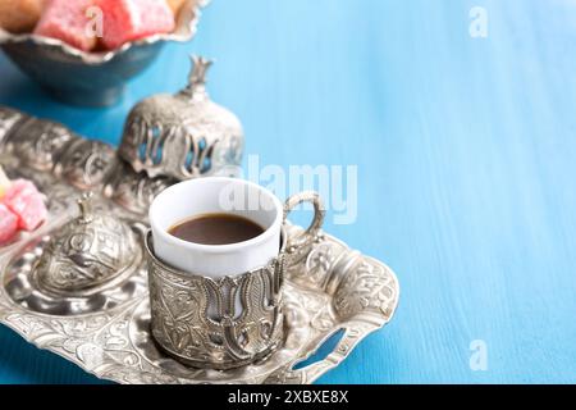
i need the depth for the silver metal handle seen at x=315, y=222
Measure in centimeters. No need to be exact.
Somewhere near 68 centimeters.
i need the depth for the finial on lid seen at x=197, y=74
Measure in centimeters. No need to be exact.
Somewhere near 76 centimeters.
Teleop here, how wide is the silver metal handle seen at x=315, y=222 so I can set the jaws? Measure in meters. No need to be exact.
About 0.02 meters across.
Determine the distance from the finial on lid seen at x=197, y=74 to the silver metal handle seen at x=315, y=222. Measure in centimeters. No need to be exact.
~12 centimeters
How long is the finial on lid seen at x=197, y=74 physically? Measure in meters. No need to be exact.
I'd guess 0.02 meters.
